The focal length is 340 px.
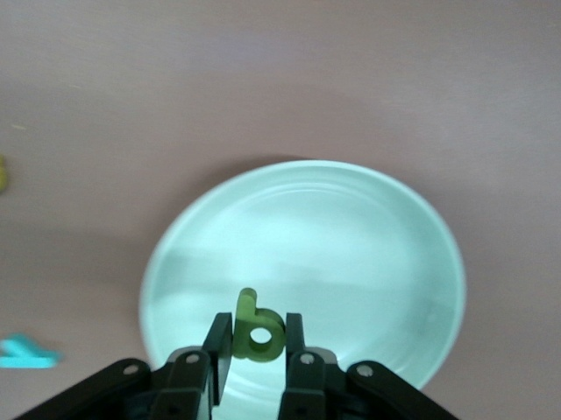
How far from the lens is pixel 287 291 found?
228 mm

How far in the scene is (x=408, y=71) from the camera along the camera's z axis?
0.199m

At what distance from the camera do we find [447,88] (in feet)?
0.668

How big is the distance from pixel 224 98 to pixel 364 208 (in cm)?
10.6

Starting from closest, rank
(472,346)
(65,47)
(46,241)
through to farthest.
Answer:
(65,47) < (46,241) < (472,346)

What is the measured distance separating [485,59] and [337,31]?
92 mm

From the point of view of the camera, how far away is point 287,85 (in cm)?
19.5

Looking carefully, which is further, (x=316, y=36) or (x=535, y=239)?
(x=535, y=239)

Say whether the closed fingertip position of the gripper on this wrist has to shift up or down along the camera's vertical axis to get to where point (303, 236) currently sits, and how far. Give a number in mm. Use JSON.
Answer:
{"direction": "up", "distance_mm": 44}

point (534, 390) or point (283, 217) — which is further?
point (534, 390)

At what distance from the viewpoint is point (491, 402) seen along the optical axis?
279 millimetres

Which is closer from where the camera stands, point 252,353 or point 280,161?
point 252,353

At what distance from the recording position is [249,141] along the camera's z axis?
0.202 m

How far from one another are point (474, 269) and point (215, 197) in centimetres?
19.0

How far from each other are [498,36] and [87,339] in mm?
326

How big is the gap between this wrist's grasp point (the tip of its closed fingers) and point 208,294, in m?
0.070

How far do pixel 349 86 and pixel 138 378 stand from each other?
0.583 feet

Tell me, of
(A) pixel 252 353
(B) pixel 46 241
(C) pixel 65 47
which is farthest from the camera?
(B) pixel 46 241

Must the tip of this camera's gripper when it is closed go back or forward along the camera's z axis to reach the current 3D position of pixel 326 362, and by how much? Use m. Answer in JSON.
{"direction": "back", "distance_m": 0.042}

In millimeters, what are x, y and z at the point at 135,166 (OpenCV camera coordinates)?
(-87, -27, 201)

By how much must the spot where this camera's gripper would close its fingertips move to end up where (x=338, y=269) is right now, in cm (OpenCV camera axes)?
(4.8, -2.1, 6.2)

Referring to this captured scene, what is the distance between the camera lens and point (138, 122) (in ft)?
0.636

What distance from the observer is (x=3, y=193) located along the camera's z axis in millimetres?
199

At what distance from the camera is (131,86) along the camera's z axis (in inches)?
7.40

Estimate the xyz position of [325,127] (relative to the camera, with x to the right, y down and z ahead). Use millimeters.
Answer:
(26, -51, 204)

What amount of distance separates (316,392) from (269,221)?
0.125m

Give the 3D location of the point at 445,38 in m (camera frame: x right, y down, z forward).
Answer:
(0.095, -0.101, 0.195)
